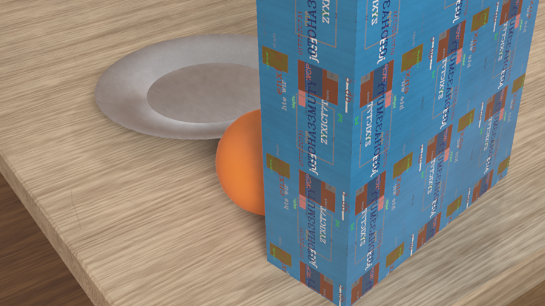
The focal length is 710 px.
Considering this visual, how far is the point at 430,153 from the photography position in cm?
38.0

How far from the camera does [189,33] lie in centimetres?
69.3

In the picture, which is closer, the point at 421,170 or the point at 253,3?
the point at 421,170

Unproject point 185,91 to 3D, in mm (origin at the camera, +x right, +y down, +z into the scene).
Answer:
(-72, -51, 582)

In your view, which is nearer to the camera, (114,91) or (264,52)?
(264,52)

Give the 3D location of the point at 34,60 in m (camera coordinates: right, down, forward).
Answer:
(-0.218, -0.085, 0.650)

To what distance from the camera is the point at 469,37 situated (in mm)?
364

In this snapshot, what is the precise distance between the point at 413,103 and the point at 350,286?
101mm

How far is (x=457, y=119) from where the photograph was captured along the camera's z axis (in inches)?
15.30

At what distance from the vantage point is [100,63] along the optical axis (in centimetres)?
64.1

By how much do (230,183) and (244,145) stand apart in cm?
2.6

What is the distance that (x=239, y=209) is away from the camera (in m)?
0.454

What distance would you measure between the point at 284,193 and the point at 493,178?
16.4 cm

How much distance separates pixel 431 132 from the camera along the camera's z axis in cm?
37.2

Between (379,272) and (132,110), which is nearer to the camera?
(379,272)

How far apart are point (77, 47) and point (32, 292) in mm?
775

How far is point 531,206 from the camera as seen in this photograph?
0.448 metres
